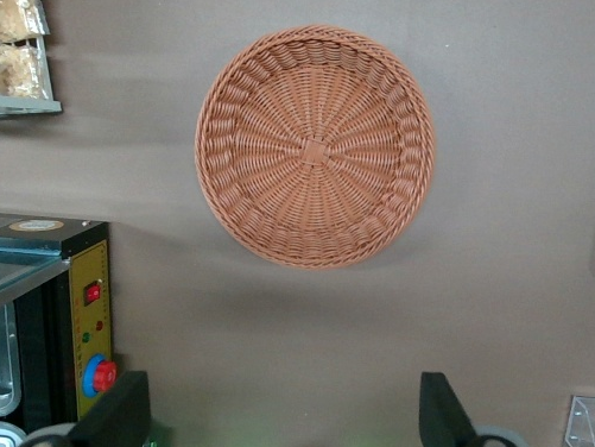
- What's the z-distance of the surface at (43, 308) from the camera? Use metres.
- 0.549m
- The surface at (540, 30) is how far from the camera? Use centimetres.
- 56.0cm
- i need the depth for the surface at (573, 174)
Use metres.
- 0.592m
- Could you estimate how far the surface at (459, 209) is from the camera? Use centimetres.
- 61.5cm
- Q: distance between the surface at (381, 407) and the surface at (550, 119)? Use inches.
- 18.6in
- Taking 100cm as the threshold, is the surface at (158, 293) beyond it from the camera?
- no
